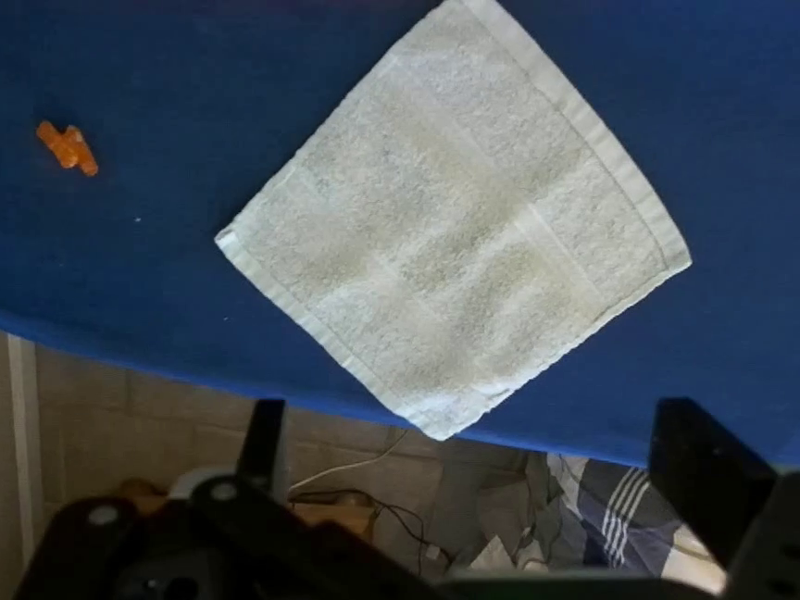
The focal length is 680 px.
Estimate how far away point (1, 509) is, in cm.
151.6
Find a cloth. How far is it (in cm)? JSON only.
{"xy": [456, 221], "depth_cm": 44.7}
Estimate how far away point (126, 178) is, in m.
0.435
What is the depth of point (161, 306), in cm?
47.0
